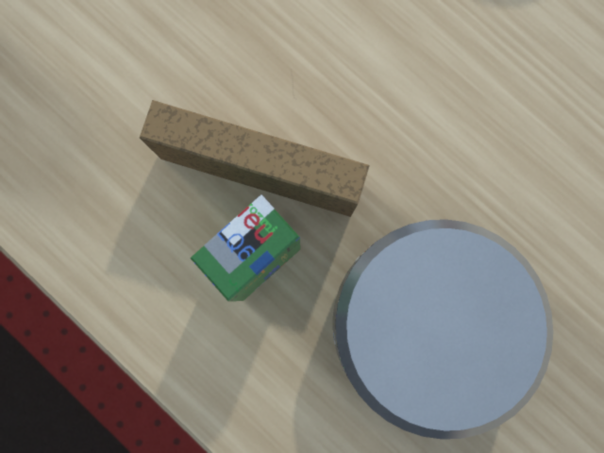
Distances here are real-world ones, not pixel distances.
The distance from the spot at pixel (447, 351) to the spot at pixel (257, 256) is 0.083 m.
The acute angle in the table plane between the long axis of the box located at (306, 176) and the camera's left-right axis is 17 deg.
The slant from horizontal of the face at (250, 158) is 0 deg.
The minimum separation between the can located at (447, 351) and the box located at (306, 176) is 0.016 m.
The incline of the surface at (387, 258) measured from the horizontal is 0 deg.
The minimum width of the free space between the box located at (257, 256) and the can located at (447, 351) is 0.023 m.
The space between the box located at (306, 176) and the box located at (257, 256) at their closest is 0.010 m.
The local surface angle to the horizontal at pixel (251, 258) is 0 deg.
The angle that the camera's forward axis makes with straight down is 7 deg.
